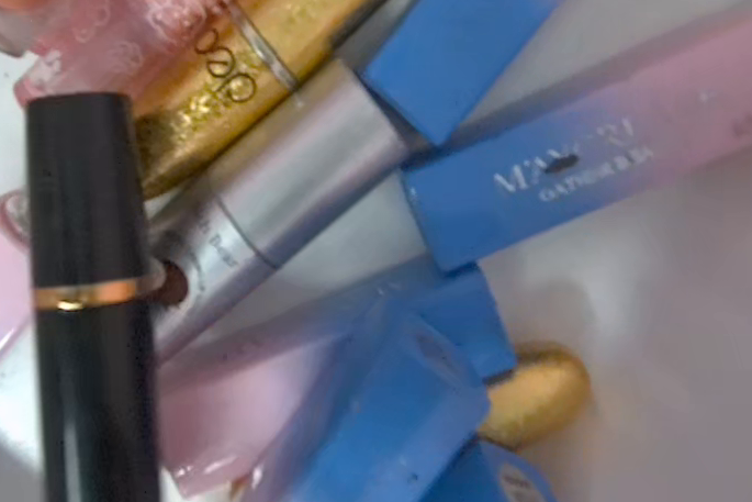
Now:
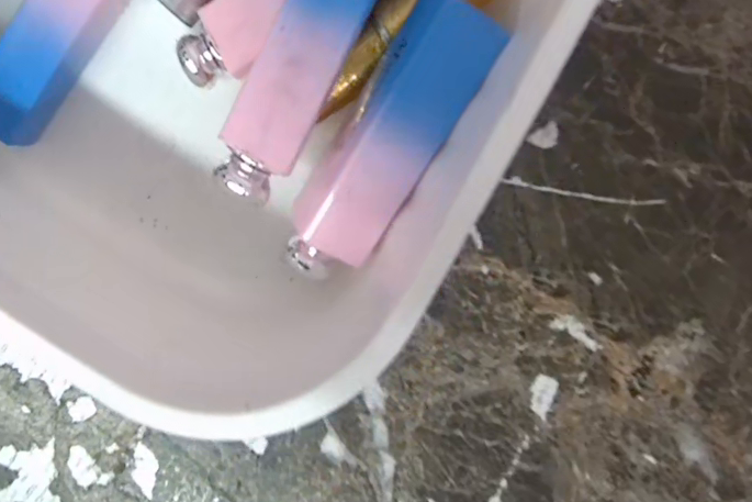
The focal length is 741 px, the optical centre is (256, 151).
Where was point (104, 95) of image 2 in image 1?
[2, 431]
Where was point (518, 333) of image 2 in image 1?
out of view
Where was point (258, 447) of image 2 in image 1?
out of view
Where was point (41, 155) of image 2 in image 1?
out of view
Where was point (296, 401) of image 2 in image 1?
out of view
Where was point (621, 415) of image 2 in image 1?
out of view
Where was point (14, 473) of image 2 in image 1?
out of view
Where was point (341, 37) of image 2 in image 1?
out of view
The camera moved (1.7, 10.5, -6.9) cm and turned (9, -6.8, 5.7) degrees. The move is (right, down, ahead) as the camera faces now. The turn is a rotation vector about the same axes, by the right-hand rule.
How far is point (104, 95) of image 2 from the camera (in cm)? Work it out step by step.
In image 1: (2, 431)
Lens distortion: small, but non-square pixels can throw off triangulation
Estimated depth: about 22.9 cm
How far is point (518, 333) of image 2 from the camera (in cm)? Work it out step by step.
In image 1: out of view, so can't triangulate
Estimated depth: about 21.1 cm
